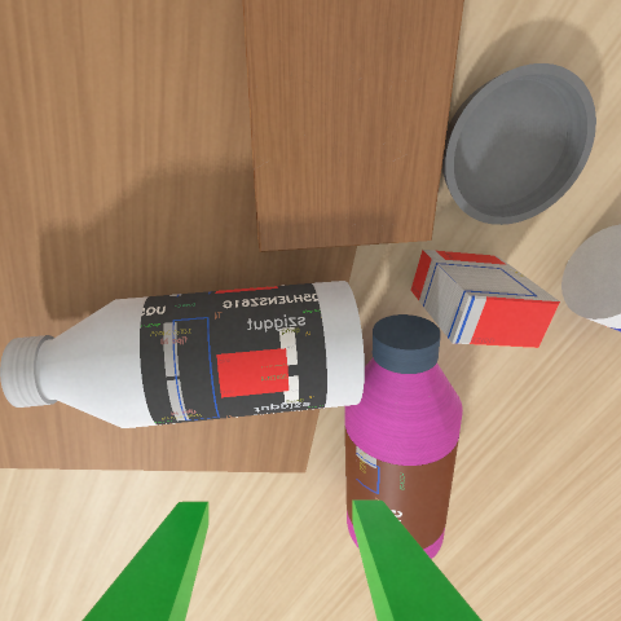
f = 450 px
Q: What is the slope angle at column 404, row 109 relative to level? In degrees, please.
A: 0
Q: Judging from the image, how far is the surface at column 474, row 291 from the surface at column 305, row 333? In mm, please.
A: 69
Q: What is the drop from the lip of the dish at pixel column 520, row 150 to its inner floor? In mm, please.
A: 9
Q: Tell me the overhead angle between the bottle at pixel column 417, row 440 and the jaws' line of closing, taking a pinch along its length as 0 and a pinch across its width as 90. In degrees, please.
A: 85
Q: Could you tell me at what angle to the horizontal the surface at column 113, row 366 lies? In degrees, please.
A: 32
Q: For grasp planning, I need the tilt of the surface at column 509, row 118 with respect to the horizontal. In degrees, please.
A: 0
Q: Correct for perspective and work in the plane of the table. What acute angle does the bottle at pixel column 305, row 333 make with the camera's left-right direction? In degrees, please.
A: 1
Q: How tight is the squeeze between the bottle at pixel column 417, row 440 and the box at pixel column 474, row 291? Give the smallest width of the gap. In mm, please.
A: 5
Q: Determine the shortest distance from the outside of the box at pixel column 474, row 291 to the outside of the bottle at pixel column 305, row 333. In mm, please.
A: 38
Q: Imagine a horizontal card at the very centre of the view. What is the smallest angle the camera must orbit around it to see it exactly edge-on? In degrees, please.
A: 60
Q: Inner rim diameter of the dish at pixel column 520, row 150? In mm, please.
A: 57
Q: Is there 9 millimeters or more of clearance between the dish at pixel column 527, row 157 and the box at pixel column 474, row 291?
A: Yep.
